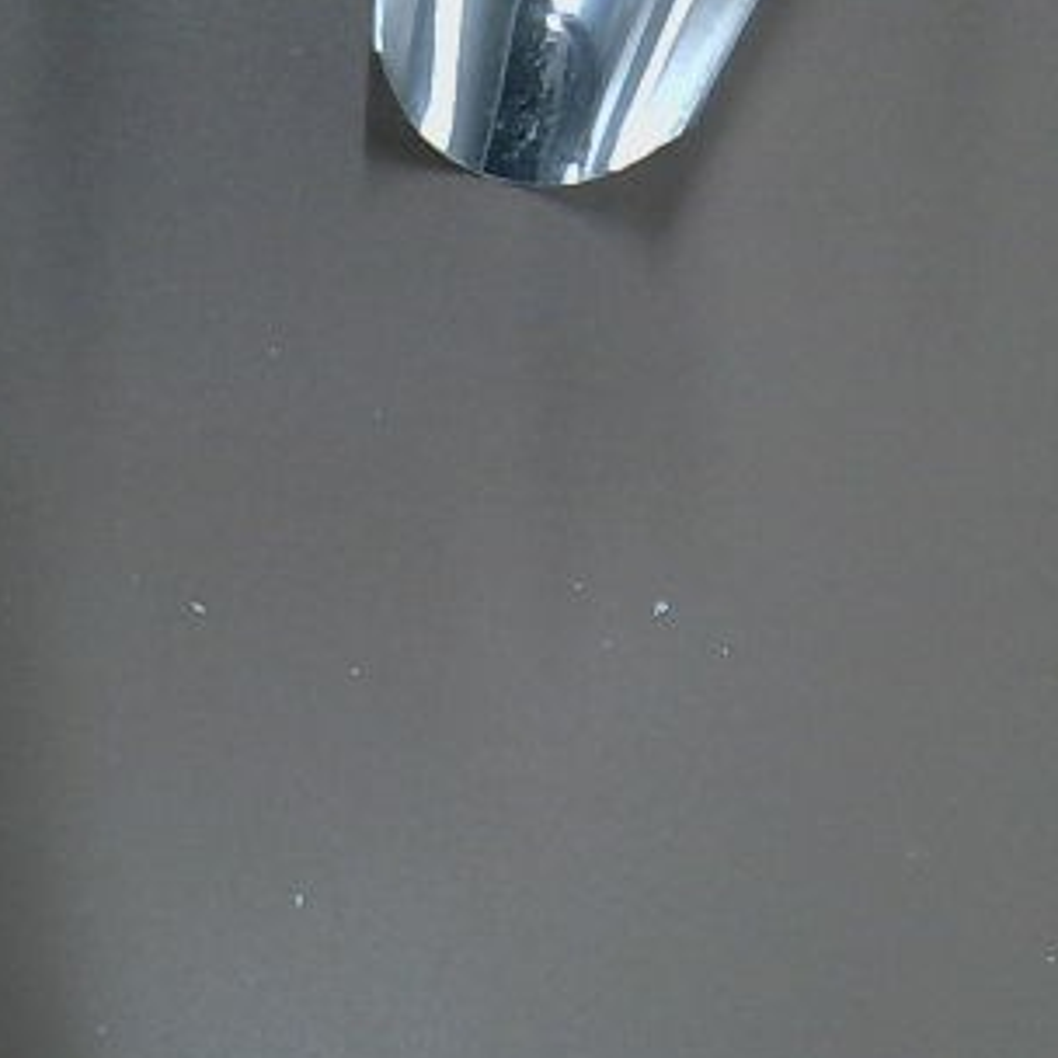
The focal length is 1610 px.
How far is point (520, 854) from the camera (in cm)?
36.4
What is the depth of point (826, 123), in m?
0.352
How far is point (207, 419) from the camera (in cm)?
35.5
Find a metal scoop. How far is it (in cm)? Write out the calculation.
Pixel: (555, 43)
Edges: (377, 45), (732, 45)
Size in the image = 732 - 377 = 355 px
Physical size ≈ 7.2 cm
Distance = focal length * physical size / size in the image = 1610 * 7.2 / 355 = 32.7 cm
